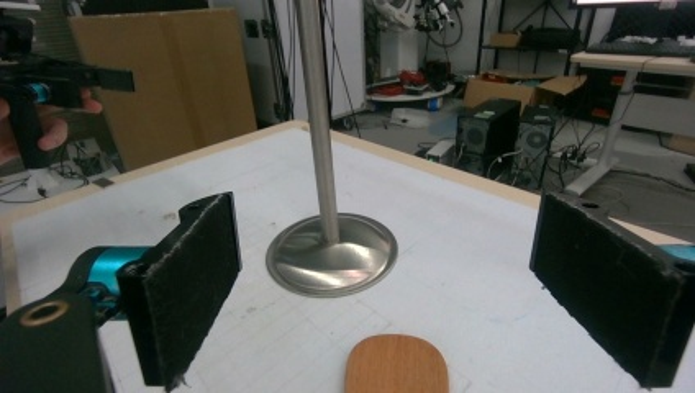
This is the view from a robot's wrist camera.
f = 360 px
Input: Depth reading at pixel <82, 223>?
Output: 50 cm
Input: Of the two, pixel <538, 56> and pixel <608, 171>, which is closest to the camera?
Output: pixel <608, 171>
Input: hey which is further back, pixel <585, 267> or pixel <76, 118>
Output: pixel <76, 118>
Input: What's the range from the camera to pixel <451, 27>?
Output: 329 cm
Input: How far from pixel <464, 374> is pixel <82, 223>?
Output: 53 cm
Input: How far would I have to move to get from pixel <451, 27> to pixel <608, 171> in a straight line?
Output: 211 cm
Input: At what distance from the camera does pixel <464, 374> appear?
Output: 26 cm
